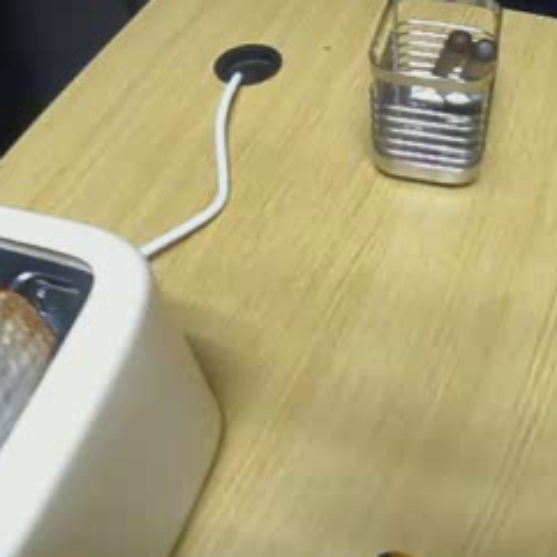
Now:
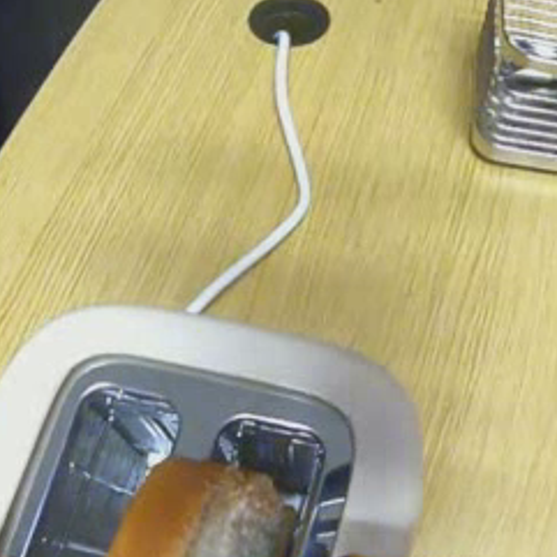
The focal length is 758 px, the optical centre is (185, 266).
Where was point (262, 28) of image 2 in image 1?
[223, 71]
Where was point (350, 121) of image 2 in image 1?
[276, 143]
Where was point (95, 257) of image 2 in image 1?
hidden
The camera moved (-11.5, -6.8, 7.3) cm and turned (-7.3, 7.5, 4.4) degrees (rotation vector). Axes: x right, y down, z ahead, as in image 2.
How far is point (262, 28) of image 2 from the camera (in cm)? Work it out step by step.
Match in image 1: (223, 71)
Lens distortion: too large to triangulate
Estimated depth ≈ 49.9 cm
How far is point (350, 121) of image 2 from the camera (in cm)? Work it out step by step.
Match in image 1: (276, 143)
Lens distortion: too large to triangulate
Estimated depth ≈ 44.9 cm
